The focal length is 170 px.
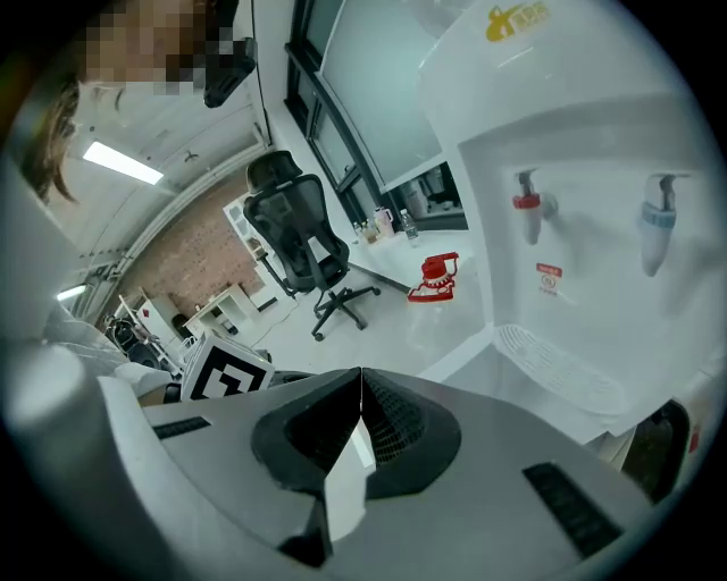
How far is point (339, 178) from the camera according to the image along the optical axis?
1.944m

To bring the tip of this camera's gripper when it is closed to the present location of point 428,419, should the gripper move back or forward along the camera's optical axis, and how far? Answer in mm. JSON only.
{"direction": "back", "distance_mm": 53}

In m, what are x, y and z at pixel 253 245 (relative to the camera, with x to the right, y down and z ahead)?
(-1.922, -0.699, 2.651)

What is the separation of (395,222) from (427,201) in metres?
0.347

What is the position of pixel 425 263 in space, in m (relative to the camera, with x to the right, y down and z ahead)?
(0.165, -0.058, 0.439)

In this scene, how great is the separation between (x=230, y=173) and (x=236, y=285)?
205.1cm

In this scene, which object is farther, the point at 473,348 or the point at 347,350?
the point at 347,350

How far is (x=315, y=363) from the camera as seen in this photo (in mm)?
1115

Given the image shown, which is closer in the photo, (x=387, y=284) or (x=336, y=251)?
(x=336, y=251)

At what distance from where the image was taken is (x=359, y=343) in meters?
1.089

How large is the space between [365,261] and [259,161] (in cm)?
132.3

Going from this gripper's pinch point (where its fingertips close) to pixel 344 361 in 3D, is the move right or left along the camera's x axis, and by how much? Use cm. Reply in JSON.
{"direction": "left", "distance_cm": 11.2}

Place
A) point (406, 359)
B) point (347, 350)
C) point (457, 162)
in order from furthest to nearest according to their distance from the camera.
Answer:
point (347, 350), point (406, 359), point (457, 162)

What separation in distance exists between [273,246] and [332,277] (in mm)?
419

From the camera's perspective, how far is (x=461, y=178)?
0.168 m

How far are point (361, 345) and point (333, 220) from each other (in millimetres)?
1739

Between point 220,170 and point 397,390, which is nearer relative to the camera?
point 397,390

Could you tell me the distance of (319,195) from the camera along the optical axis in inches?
40.19

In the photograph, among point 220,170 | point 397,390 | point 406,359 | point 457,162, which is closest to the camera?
point 397,390

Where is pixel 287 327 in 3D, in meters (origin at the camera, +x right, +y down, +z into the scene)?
(-0.873, 0.484, 1.844)

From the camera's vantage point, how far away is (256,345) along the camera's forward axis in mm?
1859

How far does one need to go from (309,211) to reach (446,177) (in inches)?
34.70

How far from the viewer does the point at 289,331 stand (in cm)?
172.7

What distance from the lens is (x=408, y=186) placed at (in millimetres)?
1241

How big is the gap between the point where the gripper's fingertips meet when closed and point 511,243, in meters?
0.233

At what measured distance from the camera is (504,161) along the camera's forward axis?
12.3 cm

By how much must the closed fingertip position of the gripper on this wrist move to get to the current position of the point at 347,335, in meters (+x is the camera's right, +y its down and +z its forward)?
(-0.116, 0.314, 1.115)
